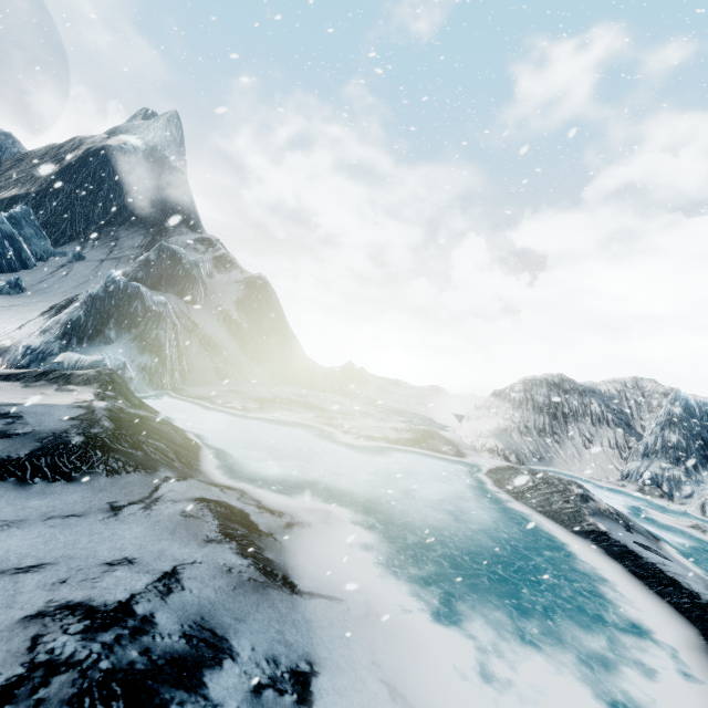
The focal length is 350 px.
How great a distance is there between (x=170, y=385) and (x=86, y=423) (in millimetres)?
13104

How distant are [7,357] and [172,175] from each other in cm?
3689

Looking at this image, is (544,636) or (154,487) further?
(154,487)

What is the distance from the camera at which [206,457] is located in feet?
30.9

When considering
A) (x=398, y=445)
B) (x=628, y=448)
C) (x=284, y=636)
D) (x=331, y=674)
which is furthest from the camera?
(x=628, y=448)

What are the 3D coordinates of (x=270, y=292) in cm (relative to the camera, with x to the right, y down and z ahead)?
(-835, -614, 3538)

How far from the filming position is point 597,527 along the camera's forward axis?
8.91 m

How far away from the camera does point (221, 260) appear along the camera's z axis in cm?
3791

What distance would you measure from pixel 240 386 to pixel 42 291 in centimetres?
1586

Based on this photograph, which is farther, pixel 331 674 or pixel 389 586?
pixel 389 586

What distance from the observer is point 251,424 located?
51.8 feet

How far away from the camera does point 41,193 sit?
34.1m

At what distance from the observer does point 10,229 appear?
28.1m

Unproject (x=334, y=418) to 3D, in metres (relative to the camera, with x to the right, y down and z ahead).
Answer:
(-1.01, 3.38, 18.52)

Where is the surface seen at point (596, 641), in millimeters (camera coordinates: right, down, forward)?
(3545, 4191, 5168)

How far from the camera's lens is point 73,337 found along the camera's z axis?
1780cm

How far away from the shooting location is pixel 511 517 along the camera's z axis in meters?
9.78

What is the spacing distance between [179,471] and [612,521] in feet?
35.8

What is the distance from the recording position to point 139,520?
517cm

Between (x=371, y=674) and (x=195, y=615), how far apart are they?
74.7 inches

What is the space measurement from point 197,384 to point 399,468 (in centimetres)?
1511

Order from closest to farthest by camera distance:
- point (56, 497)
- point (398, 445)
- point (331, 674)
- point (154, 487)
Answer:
point (331, 674) → point (56, 497) → point (154, 487) → point (398, 445)

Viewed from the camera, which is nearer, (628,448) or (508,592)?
(508,592)
